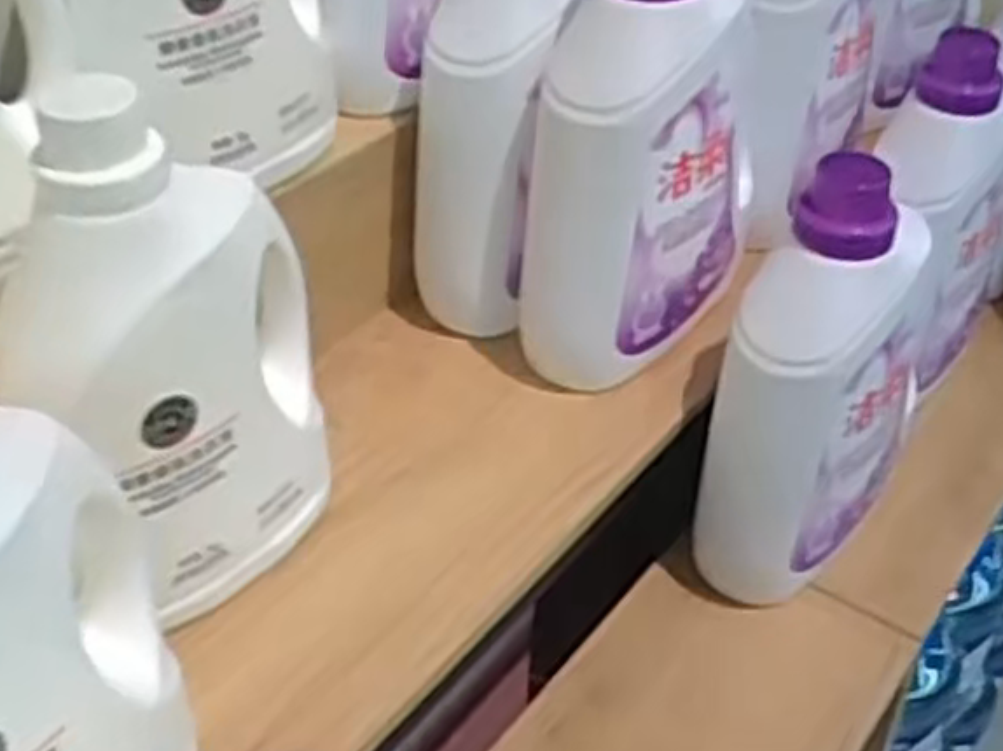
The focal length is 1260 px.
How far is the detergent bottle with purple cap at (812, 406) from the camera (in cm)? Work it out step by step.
Opposite edges: (875, 156), (764, 606)
Actual size ~ 32.8 cm
Size in the image = sqrt((875 - 764)**2 + (606 - 156)**2) = 463 px
Distance = focal length * actual size / size in the image = 1260 * 32.8 / 463 = 89.3 cm
